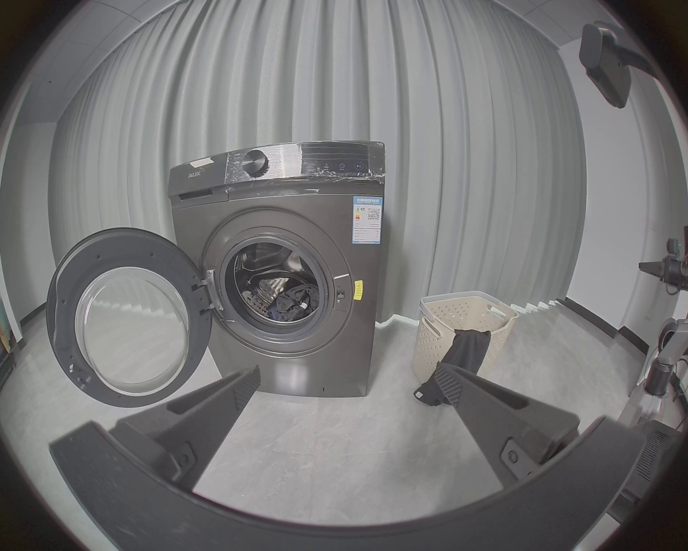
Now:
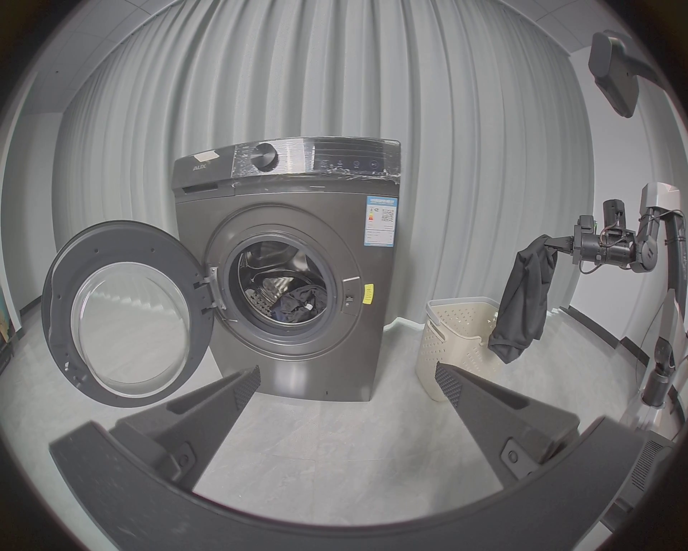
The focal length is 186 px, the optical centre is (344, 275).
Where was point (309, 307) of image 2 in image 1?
[303, 305]
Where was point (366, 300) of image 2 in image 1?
[356, 296]
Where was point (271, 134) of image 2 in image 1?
[262, 139]
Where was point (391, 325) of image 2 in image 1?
[387, 322]
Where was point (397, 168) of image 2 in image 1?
[381, 168]
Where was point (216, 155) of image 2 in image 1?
[210, 161]
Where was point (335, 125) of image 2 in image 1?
[325, 128]
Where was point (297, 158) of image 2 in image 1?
[286, 163]
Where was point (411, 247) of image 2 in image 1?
[404, 244]
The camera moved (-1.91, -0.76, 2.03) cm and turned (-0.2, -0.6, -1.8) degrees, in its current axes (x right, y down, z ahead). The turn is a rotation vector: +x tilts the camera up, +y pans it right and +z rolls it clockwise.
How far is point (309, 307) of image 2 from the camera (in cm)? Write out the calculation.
Same point in image 1: (303, 305)
Lens distortion: small
With the camera's turn undone = (303, 305) rotated by (0.2, 0.6, 1.8) degrees = (304, 303)
Shift in x = 304 − 309 = -5 px, too small to triangulate
Estimated depth ≈ 67.7 cm
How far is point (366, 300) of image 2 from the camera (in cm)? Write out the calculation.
Same point in image 1: (356, 296)
Lens distortion: small
With the camera's turn undone = (356, 296) rotated by (0.2, 0.6, 1.8) degrees = (357, 296)
Shift in x = 357 − 366 = -9 px, too small to triangulate
Estimated depth ≈ 46.9 cm
